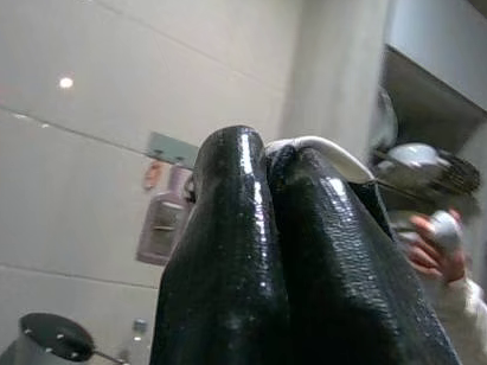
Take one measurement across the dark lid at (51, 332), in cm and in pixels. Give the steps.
True size ≈ 13.2 cm
Edges: (21, 320), (93, 350)
Size in the image = √((93 - 21)² + (350 - 320)²) = 78 px
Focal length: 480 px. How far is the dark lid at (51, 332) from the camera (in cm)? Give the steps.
Distance = focal length × true size / size in the image = 480 × 13.2 / 78 = 81.2 cm
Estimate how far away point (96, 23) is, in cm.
92.6
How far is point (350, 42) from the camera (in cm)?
110.2
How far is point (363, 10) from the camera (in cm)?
110.0
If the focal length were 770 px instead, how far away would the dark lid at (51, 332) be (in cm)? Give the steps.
Distance = focal length × true size / size in the image = 770 × 13.2 / 78 = 130.3 cm
